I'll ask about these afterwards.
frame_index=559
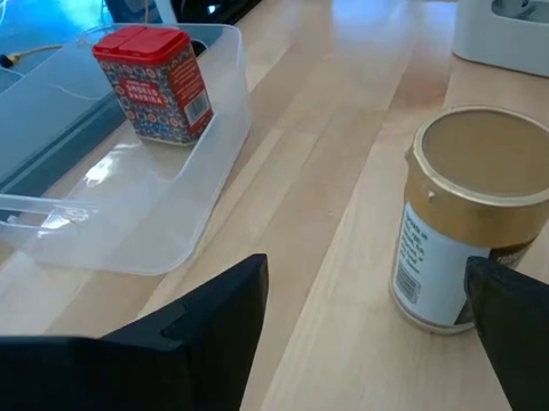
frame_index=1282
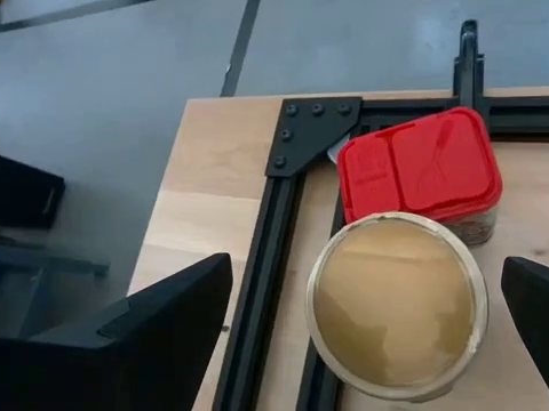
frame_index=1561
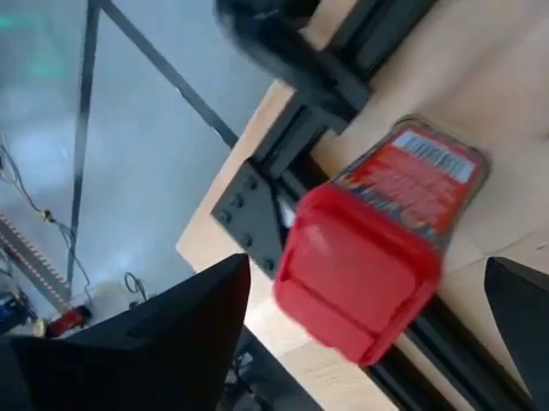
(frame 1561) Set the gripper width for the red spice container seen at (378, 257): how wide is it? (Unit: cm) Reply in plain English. The span of the red spice container seen at (378, 257) from edge to edge is 4.4 cm.
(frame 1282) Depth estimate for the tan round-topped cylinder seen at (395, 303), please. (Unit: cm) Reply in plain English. The distance from the camera to the tan round-topped cylinder seen at (395, 303) is 12.0 cm.
